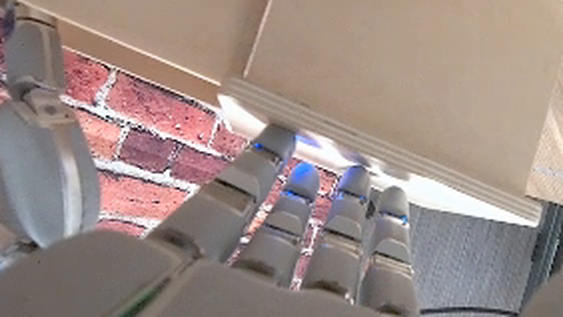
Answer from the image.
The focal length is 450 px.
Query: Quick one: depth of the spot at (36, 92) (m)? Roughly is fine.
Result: About 0.23 m
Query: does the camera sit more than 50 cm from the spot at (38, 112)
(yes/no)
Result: No
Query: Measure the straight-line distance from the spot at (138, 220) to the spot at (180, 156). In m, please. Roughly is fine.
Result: About 0.12 m
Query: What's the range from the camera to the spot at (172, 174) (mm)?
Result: About 853 mm
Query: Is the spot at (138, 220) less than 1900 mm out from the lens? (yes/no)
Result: Yes
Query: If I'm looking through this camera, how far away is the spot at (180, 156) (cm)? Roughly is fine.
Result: About 86 cm
